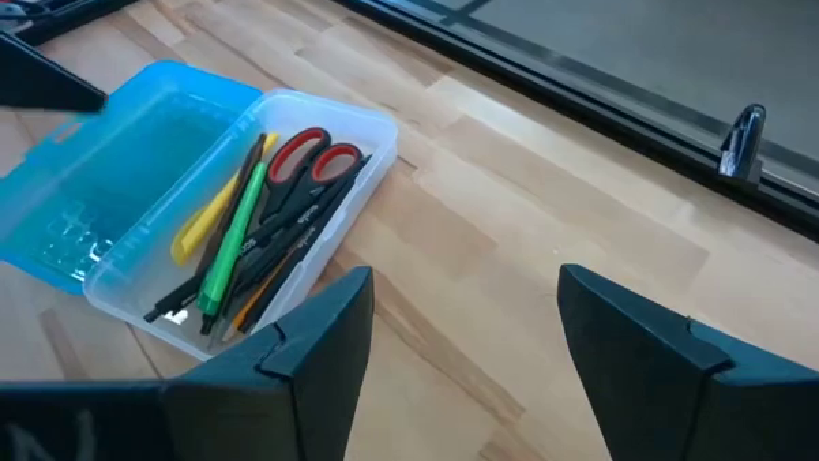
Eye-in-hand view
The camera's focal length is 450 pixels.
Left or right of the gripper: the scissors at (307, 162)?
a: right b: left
b
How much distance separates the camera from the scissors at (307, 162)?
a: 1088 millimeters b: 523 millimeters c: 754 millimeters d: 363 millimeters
d
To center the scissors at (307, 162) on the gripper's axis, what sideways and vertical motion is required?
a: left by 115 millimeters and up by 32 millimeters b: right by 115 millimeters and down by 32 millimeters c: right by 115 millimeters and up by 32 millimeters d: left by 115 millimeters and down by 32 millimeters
d
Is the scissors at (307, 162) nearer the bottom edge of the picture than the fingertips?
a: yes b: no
b
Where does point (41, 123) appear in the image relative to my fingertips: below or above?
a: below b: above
b
